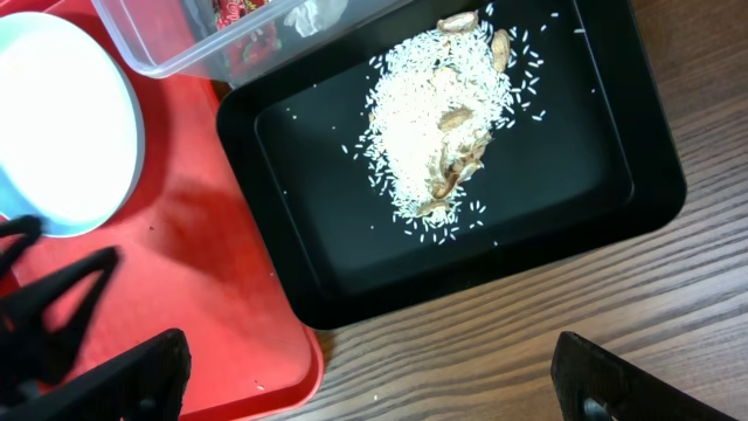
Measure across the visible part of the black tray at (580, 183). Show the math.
Real size ≈ 27.1 cm
Opposite edges: (249, 204), (651, 79)
Size in pixels = √((651 - 249)² + (204 - 79)²) = 421 px
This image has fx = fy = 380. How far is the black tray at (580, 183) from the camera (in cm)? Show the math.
Distance from the camera = focal length · real size / size in pixels = 380 · 27.1 / 421 = 24.5 cm
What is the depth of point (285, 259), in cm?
29.1
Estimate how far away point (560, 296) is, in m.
0.284
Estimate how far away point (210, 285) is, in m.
0.334
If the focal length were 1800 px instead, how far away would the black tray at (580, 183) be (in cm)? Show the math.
Distance from the camera = focal length · real size / size in pixels = 1800 · 27.1 / 421 = 115.9 cm
